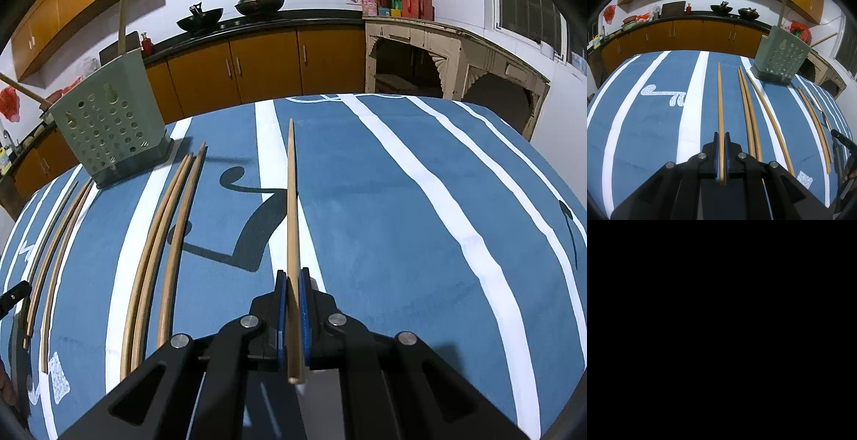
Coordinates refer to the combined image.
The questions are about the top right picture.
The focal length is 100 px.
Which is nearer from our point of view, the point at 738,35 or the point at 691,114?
the point at 691,114

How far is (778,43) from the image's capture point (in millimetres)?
162

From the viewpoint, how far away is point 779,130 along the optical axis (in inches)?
5.87

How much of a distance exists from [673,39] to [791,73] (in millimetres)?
1382

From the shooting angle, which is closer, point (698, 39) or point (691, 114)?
point (691, 114)

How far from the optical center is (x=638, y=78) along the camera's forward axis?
0.580 feet

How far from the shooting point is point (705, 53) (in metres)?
0.29

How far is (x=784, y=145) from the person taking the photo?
0.438 ft

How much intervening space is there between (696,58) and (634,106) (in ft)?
0.67

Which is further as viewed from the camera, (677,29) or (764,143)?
(677,29)

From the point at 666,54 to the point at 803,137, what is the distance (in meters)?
0.42

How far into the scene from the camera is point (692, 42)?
3.545ft

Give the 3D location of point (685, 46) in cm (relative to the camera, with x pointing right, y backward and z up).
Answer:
(-47.4, -111.6, 83.4)

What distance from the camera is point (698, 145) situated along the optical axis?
0.392ft

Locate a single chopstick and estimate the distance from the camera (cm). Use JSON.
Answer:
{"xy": [720, 101], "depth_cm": 16.7}

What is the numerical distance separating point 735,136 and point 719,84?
0.11 meters

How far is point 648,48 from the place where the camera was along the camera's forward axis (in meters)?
1.01

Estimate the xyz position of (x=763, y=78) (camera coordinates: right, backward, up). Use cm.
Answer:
(10.7, -24.4, 8.1)

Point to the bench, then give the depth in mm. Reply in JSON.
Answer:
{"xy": [646, 127], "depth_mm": 118}
